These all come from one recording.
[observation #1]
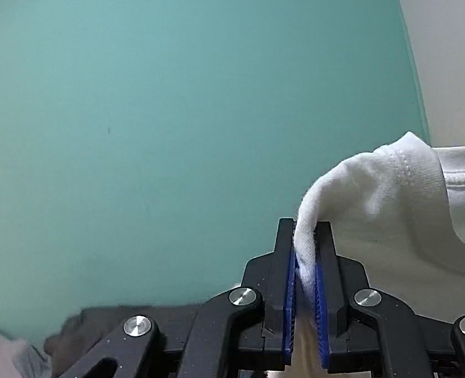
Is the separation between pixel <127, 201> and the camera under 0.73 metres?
No.
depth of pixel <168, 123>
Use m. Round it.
1.3
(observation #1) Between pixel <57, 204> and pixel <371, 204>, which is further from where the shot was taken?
pixel <57, 204>
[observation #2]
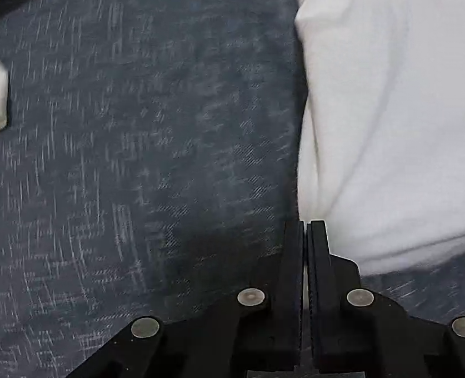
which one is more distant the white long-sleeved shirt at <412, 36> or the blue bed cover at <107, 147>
white long-sleeved shirt
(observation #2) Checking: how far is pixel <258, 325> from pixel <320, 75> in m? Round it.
0.2
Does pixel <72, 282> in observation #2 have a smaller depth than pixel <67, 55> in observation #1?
Yes.
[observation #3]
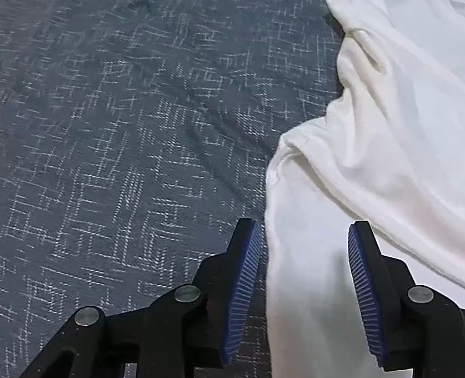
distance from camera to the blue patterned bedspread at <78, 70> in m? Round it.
0.2
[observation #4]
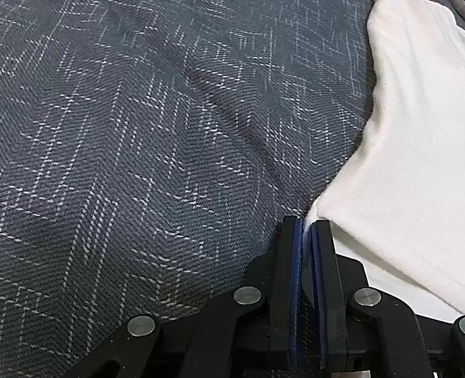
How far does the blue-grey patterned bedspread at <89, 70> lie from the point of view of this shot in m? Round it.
0.1
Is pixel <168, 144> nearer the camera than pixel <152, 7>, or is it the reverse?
pixel <168, 144>
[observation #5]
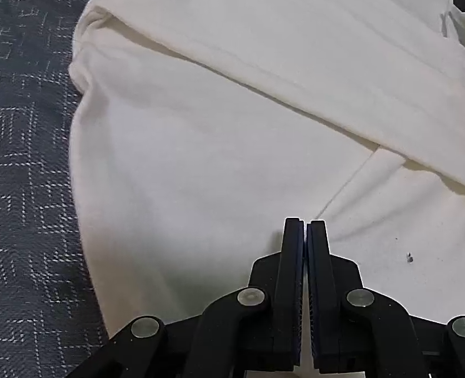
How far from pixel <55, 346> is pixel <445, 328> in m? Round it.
0.1
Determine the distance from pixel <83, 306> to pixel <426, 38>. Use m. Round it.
0.3
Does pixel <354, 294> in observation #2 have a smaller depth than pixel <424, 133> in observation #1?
Yes.
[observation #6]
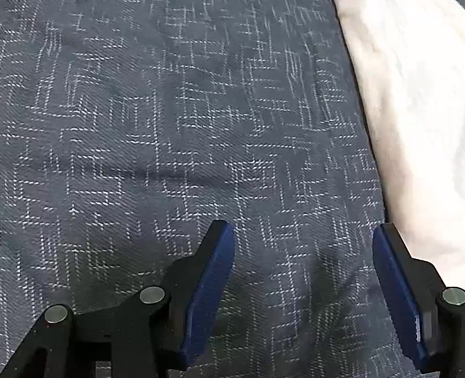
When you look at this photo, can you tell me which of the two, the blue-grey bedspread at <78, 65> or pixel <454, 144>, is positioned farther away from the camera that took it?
pixel <454, 144>
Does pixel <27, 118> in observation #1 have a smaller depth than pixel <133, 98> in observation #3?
No.
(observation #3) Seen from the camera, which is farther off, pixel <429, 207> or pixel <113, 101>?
pixel <113, 101>
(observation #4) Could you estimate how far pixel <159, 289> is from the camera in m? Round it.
0.1
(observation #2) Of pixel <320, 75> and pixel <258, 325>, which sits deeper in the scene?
pixel <320, 75>
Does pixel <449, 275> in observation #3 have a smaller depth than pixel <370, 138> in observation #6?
Yes.
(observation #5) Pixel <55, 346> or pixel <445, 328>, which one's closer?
pixel <445, 328>
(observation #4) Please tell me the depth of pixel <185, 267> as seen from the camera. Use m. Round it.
0.1
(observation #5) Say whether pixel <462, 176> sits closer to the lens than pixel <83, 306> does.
No.
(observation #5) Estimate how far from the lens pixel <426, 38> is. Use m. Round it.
0.2
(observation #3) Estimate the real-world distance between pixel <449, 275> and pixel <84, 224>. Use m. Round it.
0.2
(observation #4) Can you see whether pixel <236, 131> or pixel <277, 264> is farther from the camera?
pixel <236, 131>
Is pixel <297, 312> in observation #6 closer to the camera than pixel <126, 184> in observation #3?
Yes.
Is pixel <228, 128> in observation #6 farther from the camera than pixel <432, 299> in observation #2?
No.
